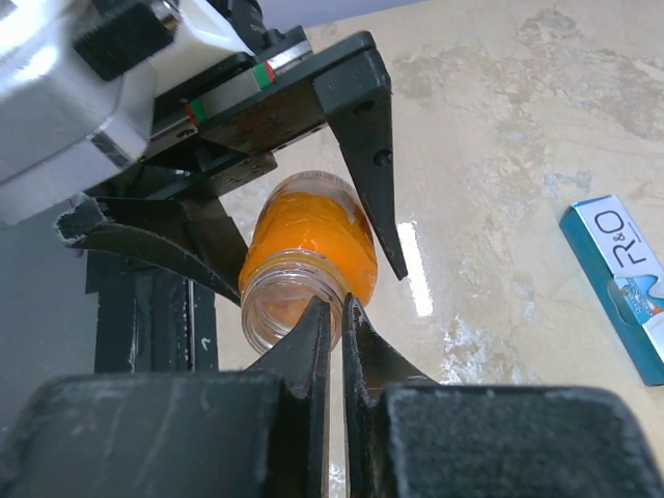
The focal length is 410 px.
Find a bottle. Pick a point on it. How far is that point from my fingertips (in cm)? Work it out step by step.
Where the fingertips would meet: at (336, 304), depth: about 14.9 cm
Bottle: at (312, 249), depth: about 15.6 cm
Ahead = object depth - fingertip depth = 15.6 - 14.9 = 0.7 cm
Right of the fingertips: about -0.9 cm
Down from the fingertips: about -2.0 cm
Straight-line distance = sqrt(ahead^2 + right^2 + down^2) = sqrt(0.7^2 + (-0.9)^2 + (-2.0)^2) = 2.3 cm
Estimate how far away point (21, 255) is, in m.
0.529
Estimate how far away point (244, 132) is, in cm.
14.5
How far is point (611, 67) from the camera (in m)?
0.529
